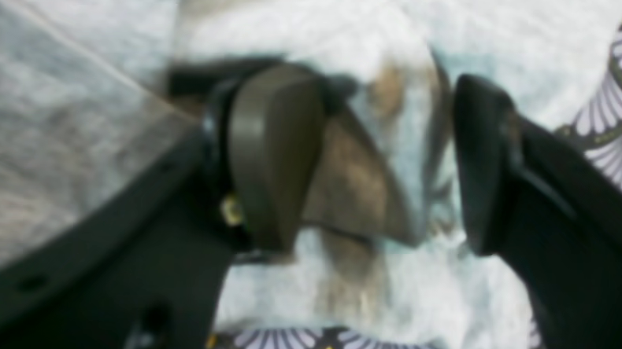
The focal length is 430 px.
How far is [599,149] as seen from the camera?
0.130 metres

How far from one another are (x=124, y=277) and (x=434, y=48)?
0.247ft

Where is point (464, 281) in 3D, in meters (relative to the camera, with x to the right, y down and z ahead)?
(0.047, 0.033, 0.130)

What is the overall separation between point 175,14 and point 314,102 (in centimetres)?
3.6

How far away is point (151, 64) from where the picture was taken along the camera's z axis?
3.92 inches

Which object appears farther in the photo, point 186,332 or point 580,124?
point 580,124

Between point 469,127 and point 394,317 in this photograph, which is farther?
point 394,317

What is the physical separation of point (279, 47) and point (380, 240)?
63 millimetres

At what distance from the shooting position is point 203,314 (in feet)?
0.293

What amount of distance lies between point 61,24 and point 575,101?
0.118m

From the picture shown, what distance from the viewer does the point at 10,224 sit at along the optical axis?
0.401 feet

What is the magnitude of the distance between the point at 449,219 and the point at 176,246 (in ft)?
0.246

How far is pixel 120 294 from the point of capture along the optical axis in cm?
6.8

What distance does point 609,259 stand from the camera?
5.8 centimetres

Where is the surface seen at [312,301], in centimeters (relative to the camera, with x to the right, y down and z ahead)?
(0.1, 3.8, 13.6)

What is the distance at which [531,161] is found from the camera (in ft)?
0.241

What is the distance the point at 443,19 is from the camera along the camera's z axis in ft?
0.320

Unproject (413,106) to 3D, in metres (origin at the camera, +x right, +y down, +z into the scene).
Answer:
(0.024, -0.016, 0.096)

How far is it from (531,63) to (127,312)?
94mm

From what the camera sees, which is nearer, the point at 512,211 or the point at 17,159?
the point at 512,211

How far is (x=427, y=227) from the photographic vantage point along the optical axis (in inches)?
4.63
